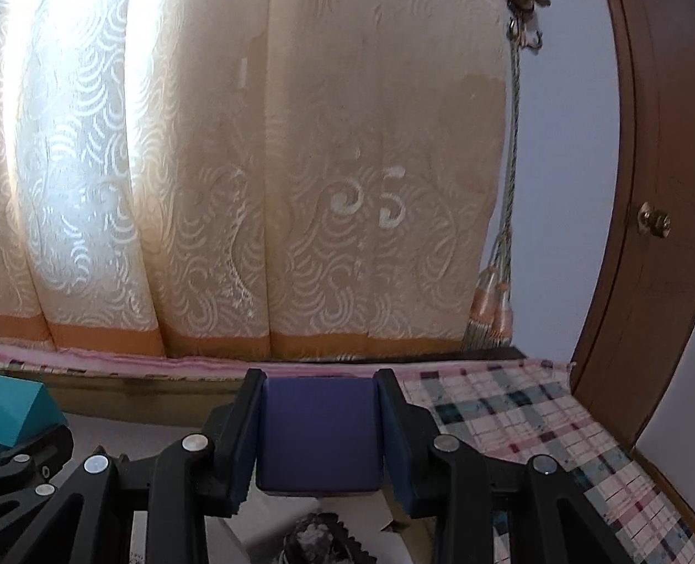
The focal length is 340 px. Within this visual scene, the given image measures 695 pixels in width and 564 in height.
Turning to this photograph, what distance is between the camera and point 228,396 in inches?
8.04

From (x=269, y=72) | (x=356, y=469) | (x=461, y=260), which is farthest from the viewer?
(x=461, y=260)

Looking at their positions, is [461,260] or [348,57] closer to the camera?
[348,57]

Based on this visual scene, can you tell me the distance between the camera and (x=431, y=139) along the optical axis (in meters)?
0.255

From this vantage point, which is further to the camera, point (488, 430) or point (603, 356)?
point (603, 356)

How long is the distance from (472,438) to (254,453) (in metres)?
0.210

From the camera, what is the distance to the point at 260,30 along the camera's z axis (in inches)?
7.63

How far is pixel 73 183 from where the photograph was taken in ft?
0.644

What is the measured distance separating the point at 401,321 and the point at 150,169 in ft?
0.871

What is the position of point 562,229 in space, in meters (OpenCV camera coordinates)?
(0.307, -0.075, 0.409)

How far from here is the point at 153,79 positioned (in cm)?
20.5

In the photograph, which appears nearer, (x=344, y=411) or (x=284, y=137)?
(x=344, y=411)

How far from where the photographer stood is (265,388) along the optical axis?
0.101m

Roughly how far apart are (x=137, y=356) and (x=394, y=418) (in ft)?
0.936

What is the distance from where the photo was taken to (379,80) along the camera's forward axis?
0.737 ft

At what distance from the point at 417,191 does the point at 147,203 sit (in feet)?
0.732

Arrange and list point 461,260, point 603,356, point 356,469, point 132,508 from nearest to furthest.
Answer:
1. point 132,508
2. point 356,469
3. point 461,260
4. point 603,356

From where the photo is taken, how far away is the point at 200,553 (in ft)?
0.140

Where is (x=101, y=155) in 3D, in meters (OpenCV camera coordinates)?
(-0.186, -0.100, 0.197)

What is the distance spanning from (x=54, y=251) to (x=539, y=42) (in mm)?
588

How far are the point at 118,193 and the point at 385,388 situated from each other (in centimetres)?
24.6

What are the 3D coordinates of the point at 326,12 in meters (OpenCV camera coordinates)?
(-0.010, -0.201, 0.194)

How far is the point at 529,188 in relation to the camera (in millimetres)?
369
